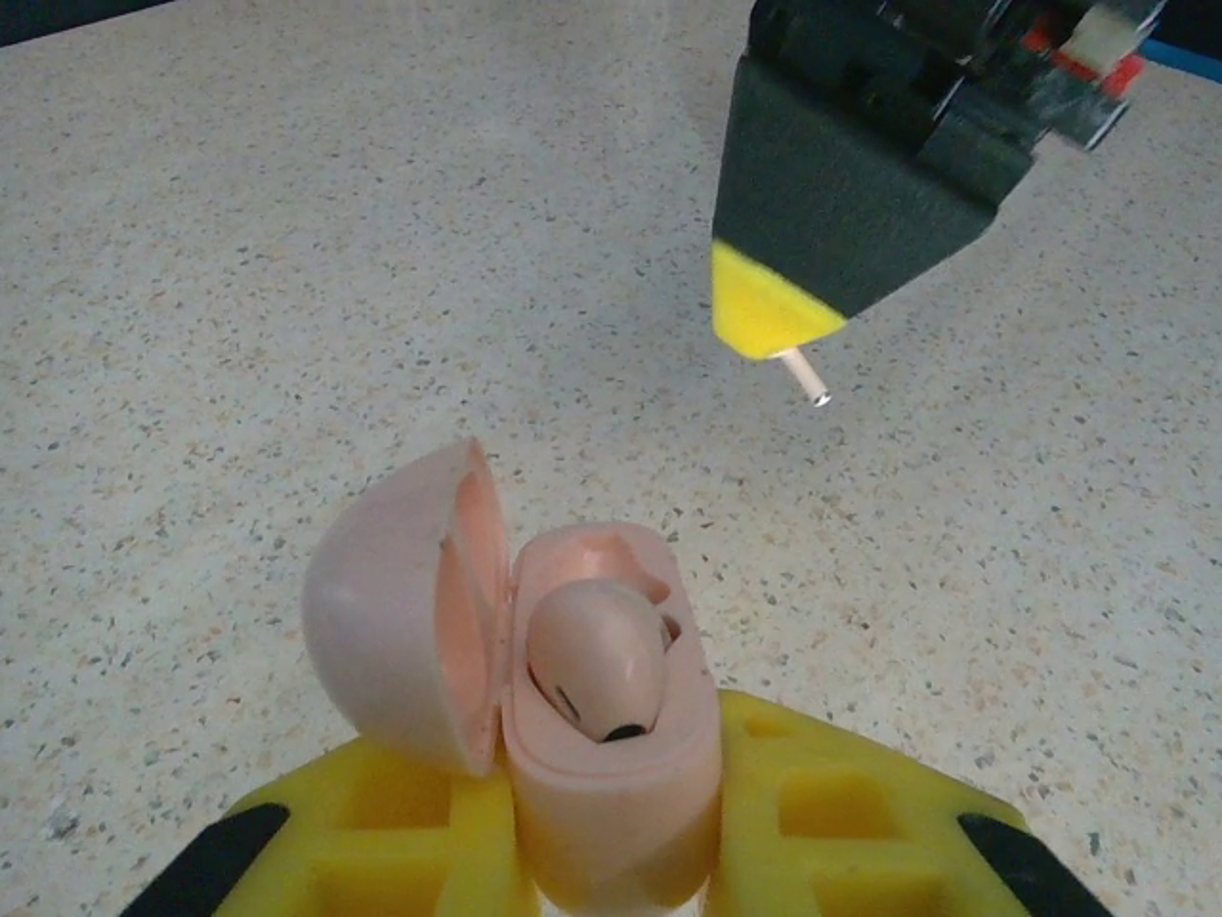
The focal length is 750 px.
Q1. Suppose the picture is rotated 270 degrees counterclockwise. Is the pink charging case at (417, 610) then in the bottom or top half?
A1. top

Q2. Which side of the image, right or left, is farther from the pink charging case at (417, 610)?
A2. right

